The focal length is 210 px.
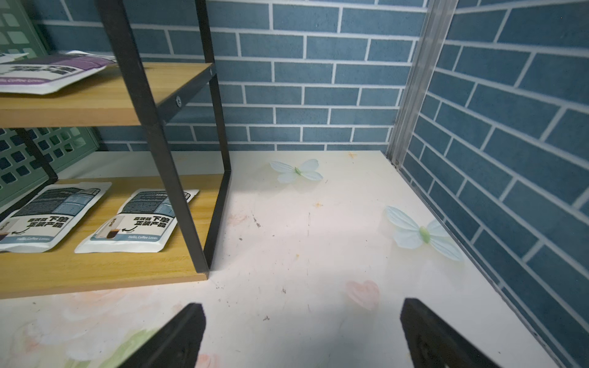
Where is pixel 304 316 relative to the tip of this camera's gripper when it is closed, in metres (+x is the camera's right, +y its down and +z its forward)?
(0.007, 0.070, 0.115)

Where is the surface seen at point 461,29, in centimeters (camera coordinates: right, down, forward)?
(28.3, -25.7, 35.6)

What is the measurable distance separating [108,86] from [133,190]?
0.210 meters

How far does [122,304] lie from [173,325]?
199mm

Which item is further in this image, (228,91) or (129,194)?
(228,91)

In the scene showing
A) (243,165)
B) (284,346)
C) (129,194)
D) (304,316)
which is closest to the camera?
(284,346)

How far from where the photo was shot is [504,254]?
11.16 inches

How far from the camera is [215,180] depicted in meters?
0.371

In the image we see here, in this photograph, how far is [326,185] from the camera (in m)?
0.389

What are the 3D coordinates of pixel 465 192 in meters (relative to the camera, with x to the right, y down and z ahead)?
(0.284, 0.004, 0.348)

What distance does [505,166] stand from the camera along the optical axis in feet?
0.936

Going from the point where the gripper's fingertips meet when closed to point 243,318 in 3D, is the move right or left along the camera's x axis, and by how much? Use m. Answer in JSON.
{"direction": "left", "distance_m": 0.054}

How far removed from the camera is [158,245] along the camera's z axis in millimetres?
247

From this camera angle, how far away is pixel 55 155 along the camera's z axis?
388 millimetres

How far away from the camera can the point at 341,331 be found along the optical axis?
0.201 metres

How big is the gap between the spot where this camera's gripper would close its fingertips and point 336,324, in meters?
0.139

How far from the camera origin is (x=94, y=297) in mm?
215

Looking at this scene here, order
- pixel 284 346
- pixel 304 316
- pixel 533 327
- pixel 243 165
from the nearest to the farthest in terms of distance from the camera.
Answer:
pixel 284 346
pixel 304 316
pixel 533 327
pixel 243 165

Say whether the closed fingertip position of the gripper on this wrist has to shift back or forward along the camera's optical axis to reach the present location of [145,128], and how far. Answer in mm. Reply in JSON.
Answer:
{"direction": "forward", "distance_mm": 43}

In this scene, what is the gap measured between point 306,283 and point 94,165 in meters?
0.478

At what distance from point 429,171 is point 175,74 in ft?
1.533

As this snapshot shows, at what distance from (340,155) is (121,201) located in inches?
16.47

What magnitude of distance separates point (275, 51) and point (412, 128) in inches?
13.27

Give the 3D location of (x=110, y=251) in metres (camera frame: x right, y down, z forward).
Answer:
(-0.223, 0.069, 0.247)

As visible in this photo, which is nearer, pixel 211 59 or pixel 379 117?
pixel 211 59

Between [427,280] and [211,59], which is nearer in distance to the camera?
[427,280]

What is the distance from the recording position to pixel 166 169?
157 mm
